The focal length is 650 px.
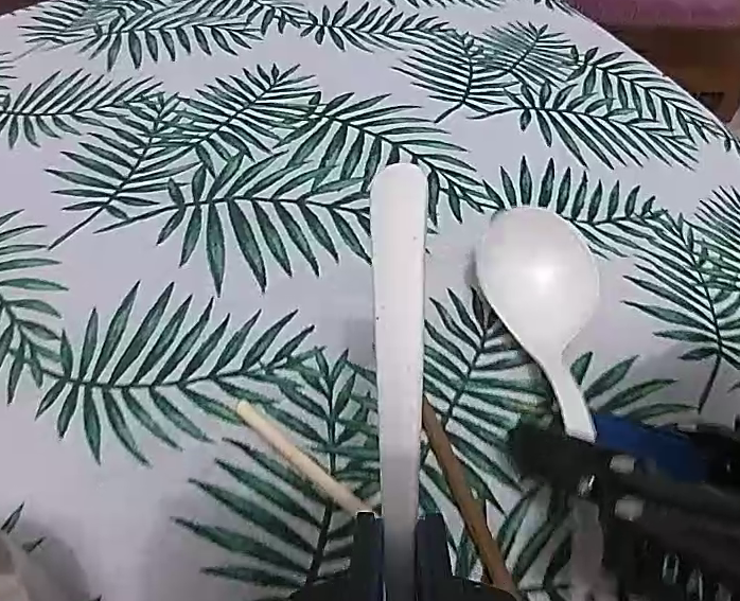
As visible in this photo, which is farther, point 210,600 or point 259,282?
point 259,282

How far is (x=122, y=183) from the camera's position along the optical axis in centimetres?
30.4

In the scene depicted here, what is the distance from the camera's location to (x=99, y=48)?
39.1cm

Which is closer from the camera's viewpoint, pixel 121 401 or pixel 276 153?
pixel 121 401

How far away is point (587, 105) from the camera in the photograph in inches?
15.55

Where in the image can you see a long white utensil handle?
[400, 331]

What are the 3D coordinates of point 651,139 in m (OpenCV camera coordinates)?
(0.176, -0.106, 0.379)

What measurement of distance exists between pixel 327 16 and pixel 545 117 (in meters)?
0.171

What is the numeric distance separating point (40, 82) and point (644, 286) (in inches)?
14.54

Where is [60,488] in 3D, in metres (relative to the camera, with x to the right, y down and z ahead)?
(-0.109, 0.063, 0.203)

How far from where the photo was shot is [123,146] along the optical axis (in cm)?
32.3

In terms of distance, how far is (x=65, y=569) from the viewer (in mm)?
185

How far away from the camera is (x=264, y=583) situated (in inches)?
7.48

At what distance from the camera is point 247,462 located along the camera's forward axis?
218 millimetres

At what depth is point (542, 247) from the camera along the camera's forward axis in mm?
279

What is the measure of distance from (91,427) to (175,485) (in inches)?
1.60

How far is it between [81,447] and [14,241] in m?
0.120

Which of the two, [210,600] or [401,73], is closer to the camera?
[210,600]
